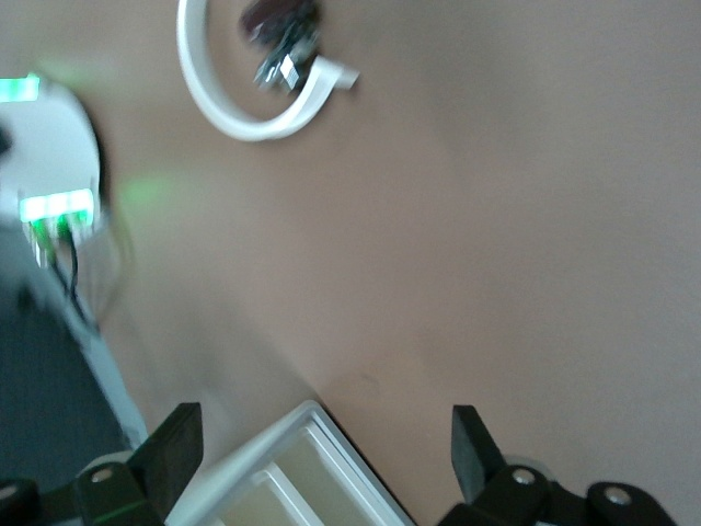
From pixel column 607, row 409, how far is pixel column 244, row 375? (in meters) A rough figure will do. 0.38
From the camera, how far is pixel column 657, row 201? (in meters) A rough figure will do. 0.25
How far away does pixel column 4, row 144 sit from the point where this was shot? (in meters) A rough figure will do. 0.45
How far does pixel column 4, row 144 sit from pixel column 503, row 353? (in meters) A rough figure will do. 0.54
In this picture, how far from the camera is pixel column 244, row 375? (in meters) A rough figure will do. 0.52
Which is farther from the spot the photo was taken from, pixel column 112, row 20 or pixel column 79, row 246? pixel column 79, row 246
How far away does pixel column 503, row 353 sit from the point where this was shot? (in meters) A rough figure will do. 0.33
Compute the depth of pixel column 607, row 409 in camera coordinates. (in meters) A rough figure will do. 0.30
